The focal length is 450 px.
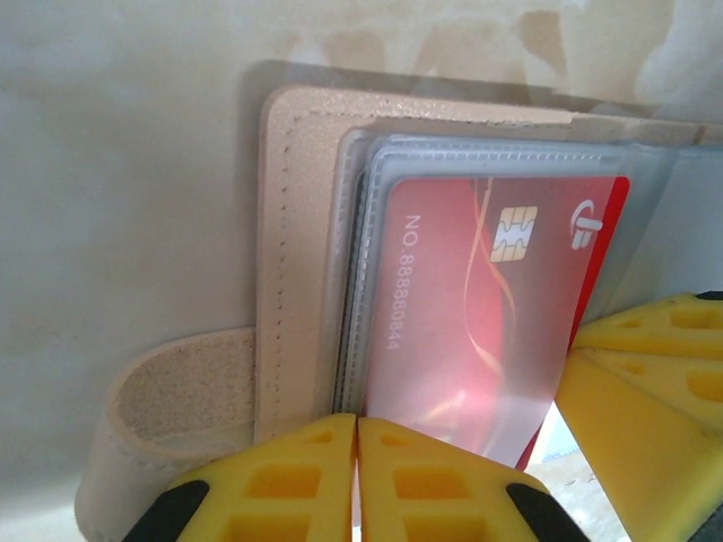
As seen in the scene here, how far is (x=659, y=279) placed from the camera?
116 mm

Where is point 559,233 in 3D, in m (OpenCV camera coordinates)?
(0.041, -0.008, 0.088)

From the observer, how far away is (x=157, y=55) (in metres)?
0.06

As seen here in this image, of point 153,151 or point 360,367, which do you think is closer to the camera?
point 153,151

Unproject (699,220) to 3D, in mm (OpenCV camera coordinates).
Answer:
(87, -14, 111)

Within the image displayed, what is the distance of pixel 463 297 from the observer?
0.09 m

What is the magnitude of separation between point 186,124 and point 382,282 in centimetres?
3.9

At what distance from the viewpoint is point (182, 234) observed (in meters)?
0.07

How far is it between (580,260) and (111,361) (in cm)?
9.1

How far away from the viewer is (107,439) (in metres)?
0.07

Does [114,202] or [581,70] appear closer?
[114,202]

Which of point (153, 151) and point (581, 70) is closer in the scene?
point (153, 151)

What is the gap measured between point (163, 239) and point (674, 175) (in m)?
0.11

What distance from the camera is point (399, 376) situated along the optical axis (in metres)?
0.09

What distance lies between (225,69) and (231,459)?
0.06m

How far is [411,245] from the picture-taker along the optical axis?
76 mm

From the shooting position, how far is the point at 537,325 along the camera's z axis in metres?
0.10

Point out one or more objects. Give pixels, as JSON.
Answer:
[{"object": "clear sleeve", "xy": [359, 282]}]
